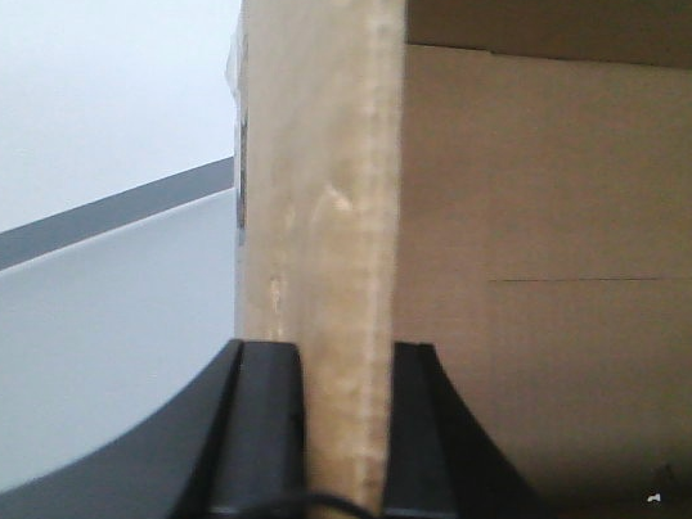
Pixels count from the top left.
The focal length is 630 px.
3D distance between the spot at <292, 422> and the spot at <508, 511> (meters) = 0.030
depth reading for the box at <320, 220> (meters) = 0.092
